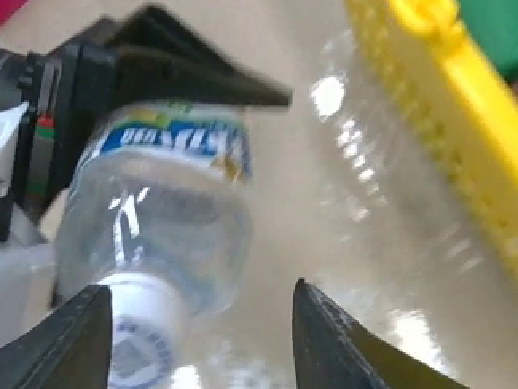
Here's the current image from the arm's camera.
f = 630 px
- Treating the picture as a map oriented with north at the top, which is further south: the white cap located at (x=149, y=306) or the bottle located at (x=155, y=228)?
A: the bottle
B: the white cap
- B
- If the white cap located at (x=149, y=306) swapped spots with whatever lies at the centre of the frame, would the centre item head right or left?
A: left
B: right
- A
